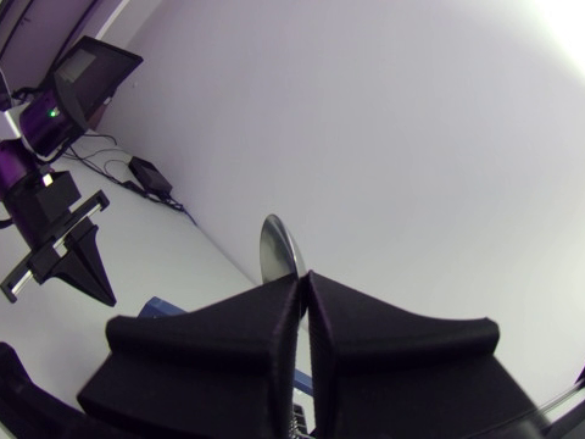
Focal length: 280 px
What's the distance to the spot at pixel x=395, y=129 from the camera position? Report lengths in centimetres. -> 75.1
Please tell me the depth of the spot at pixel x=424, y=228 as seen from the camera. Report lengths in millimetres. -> 694
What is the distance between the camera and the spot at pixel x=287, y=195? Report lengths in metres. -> 0.882
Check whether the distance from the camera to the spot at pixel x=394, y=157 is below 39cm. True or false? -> false
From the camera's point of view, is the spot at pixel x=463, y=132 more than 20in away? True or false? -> true
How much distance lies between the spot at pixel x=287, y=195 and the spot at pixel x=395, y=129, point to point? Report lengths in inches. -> 15.6
